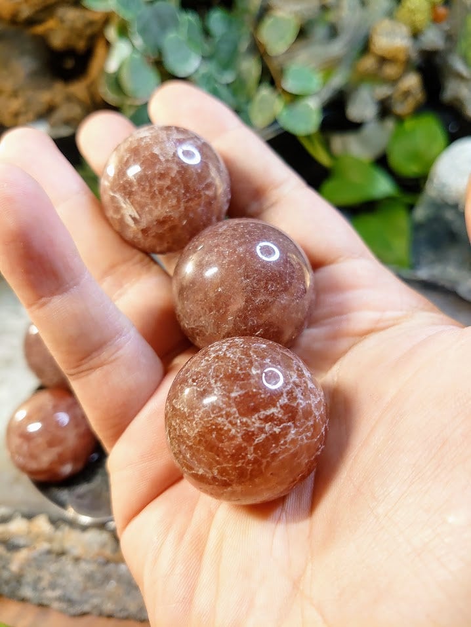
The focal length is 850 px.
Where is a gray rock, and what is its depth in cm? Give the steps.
Location: (363, 140)
Edges: (330, 149), (391, 132)
Apparent size = √((391 − 330)² + (149 − 132)²) = 63 px
Actual size ≈ 2.4 cm
Depth = focal length × actual size / apparent size = 850 × 2.4 / 63 = 32.4 cm
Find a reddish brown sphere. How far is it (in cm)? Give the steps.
Location: (245, 420)
Edges: (235, 337), (256, 502)
Apparent size = √((256 − 235)² + (502 − 337)²) = 166 px
Actual size ≈ 3.9 cm
Depth = focal length × actual size / apparent size = 850 × 3.9 / 166 = 20.0 cm
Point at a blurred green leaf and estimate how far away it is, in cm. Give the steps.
Location: (357, 183)
Edges: (321, 185), (395, 182)
Apparent size = √((395 − 321)² + (185 − 182)²) = 74 px
Actual size ≈ 2.7 cm
Depth = focal length × actual size / apparent size = 850 × 2.7 / 74 = 31.0 cm
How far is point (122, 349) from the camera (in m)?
0.22
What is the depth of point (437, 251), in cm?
31.7
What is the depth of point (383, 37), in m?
0.31
